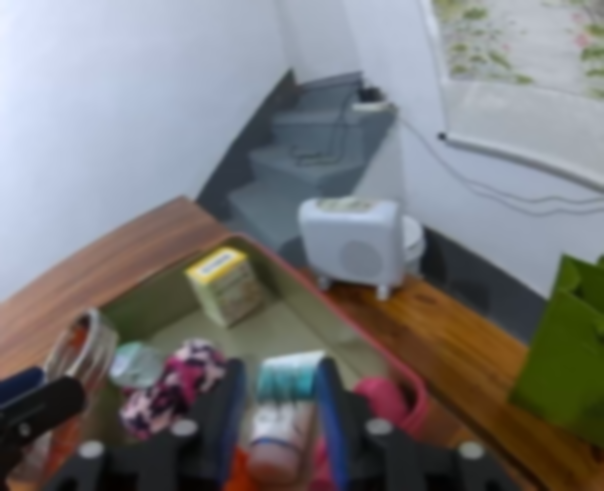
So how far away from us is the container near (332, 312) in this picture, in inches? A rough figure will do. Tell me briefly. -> Looks like 7 in.
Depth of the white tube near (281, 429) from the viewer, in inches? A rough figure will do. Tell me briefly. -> 6 in or so.
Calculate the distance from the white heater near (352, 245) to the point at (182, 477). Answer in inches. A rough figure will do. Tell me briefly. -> 26 in
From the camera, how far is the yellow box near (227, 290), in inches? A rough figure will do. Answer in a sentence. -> Its depth is about 10 in.
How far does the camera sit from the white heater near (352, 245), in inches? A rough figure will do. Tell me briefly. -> About 27 in from the camera.
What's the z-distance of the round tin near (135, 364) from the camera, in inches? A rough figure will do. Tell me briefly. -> About 7 in from the camera.
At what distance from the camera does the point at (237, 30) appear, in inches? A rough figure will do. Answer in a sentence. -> It's 63 in away.
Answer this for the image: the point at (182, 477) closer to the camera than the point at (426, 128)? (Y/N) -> Y
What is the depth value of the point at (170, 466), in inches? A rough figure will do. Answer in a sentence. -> I'd estimate 2 in.
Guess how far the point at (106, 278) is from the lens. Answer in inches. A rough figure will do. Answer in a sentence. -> That's 18 in.
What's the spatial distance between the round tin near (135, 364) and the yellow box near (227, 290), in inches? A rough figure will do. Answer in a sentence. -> I get 4 in.
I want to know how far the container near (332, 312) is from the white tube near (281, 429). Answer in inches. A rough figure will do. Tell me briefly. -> Straight line: 3 in.
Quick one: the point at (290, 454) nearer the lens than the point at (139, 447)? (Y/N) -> N
